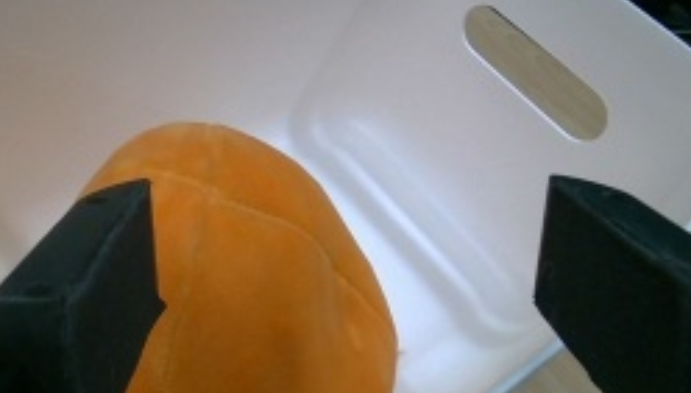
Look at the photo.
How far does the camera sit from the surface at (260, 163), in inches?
5.8
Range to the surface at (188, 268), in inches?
4.7
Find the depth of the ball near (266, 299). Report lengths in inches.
5.1
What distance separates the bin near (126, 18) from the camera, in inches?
8.6
